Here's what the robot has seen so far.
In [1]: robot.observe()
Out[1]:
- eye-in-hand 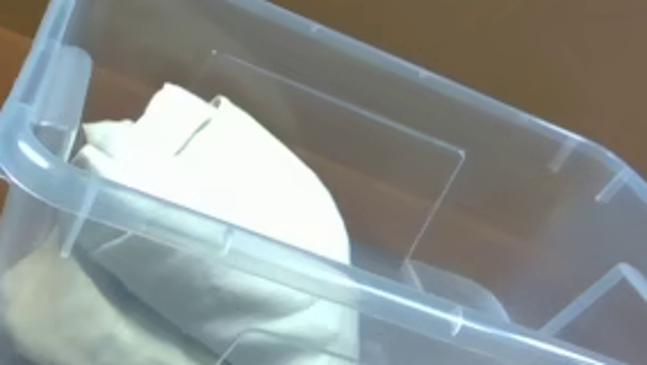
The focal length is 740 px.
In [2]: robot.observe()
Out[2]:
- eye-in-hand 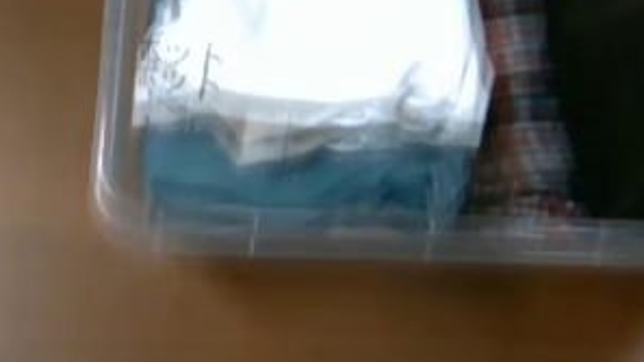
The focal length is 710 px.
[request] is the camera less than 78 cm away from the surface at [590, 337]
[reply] Yes
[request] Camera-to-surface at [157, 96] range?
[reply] 31.6 cm
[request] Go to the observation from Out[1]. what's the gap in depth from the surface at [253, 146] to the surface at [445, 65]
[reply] 24.0 cm
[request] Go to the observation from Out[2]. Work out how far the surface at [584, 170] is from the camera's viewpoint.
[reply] 38.4 cm
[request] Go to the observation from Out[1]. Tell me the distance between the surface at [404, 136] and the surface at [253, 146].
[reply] 14.6 cm
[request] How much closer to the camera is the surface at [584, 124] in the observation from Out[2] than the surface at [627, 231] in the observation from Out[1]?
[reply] 11.7 cm
